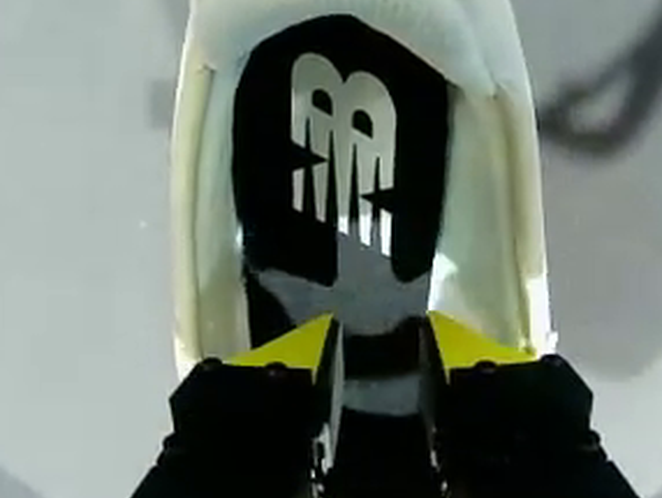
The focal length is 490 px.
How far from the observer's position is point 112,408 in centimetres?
23.6

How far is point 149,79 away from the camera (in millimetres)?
170

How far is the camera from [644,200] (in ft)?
0.57

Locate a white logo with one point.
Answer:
[336,151]

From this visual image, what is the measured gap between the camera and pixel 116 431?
0.24 m

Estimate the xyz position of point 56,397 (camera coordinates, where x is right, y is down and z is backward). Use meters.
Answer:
(-0.154, 0.091, -0.239)

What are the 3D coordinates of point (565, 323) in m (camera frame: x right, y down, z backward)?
(0.101, 0.037, -0.199)

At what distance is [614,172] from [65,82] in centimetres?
22.6

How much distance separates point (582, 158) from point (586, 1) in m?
0.06

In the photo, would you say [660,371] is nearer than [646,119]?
No

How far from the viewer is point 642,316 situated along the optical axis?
0.20 meters

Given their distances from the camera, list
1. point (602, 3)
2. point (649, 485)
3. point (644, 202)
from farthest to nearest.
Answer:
1. point (649, 485)
2. point (644, 202)
3. point (602, 3)

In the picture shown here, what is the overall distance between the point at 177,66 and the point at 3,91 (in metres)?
0.09

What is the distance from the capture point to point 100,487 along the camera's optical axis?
0.881 ft

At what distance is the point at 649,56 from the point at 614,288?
101 mm

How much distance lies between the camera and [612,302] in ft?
0.64

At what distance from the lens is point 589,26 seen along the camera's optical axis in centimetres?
15.0

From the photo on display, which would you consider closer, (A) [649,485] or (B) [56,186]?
(B) [56,186]
